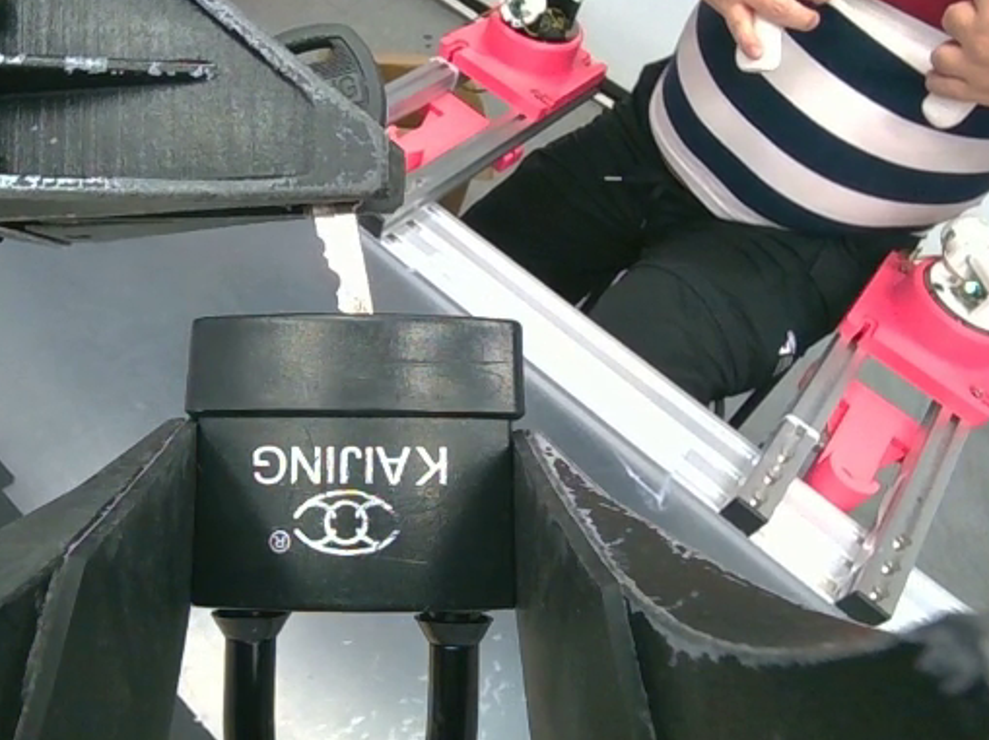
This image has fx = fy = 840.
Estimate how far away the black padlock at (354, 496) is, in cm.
12.9
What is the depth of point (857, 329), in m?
0.81
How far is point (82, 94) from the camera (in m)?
0.15
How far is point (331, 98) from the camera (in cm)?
14.6
